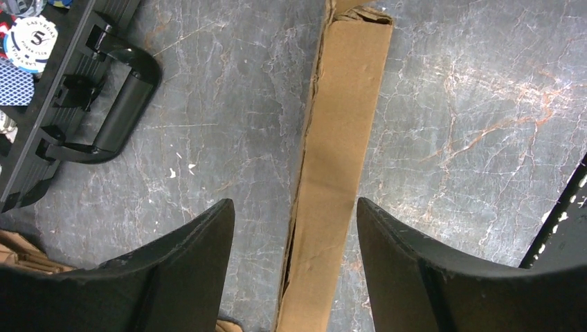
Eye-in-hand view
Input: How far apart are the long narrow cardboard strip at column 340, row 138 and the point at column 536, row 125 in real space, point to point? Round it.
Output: Straight line: 0.20 m.
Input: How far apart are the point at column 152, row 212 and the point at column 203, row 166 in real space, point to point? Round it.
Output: Straight line: 0.09 m.
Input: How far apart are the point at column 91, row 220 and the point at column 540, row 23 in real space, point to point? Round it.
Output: Straight line: 0.49 m.
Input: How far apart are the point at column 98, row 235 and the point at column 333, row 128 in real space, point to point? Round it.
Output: Straight line: 0.35 m.
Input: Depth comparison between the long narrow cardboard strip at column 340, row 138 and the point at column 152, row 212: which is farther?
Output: The point at column 152, row 212, by depth.
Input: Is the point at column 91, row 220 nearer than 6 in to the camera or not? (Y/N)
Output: N.
